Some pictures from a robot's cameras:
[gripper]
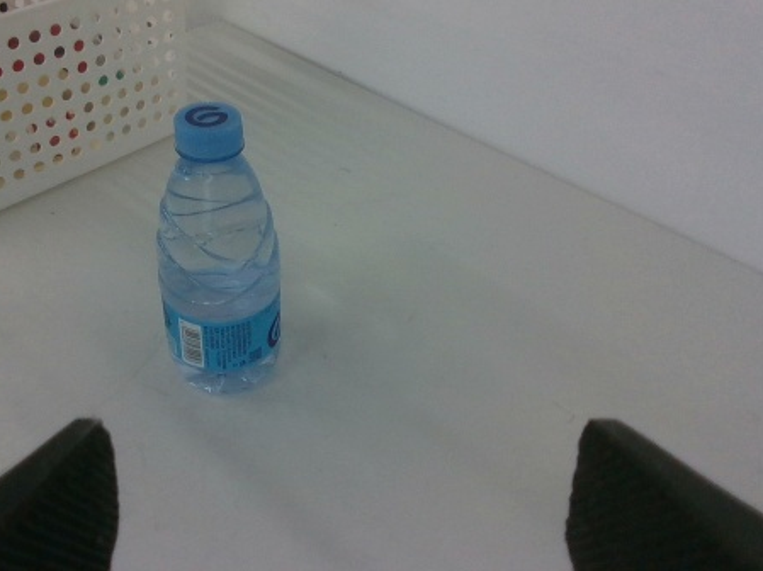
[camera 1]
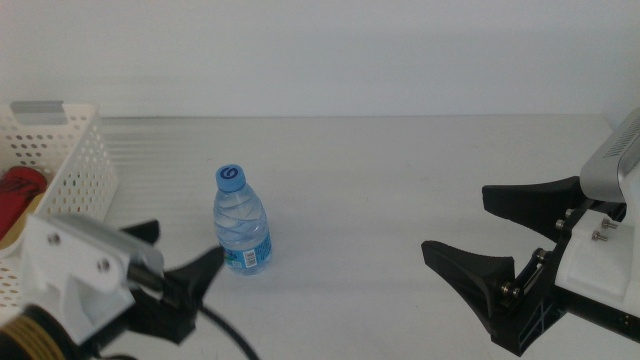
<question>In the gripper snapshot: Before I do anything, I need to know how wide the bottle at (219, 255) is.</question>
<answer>approx. 61mm</answer>
